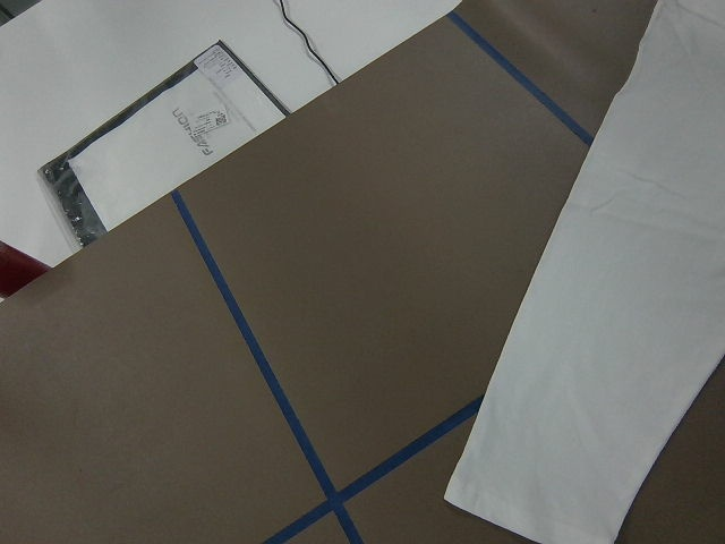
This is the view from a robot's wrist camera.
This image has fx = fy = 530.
How far from the camera would you say the spot at 566,340 is?
(A) 472 mm (B) 822 mm
(A) 472 mm
How far away from the viewer does the spot at 563,508 sit?
(A) 219 mm (B) 424 mm
(B) 424 mm
Based on this photo, what's the distance between the spot at 566,340 and the spot at 259,328?
(A) 297 mm (B) 181 mm
(A) 297 mm
Work out whether the spot at 698,455 or the spot at 79,470 is the more distant one.
(A) the spot at 698,455 (B) the spot at 79,470
(B) the spot at 79,470
Checking: how far is the spot at 436,60 from the spot at 563,508?
(A) 346 mm (B) 489 mm
(B) 489 mm
